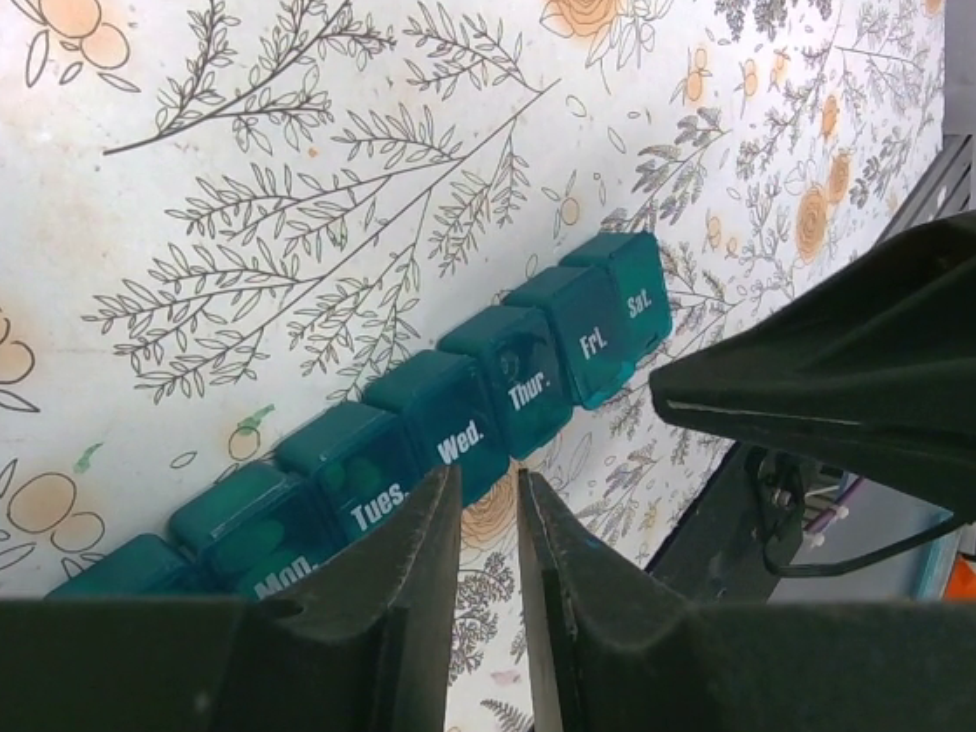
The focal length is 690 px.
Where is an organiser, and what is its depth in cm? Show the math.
Position in the image: (355, 455)
Edge pixels: (318, 493), (401, 423)
Size in pixels = √((401 - 318)² + (493 - 423)²) = 109 px
Actual size ≈ 2.6 cm
Depth = focal length × actual size / size in pixels = 690 × 2.6 / 109 = 16.5 cm
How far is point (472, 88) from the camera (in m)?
0.193
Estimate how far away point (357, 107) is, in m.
0.169
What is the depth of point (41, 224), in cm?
12.8
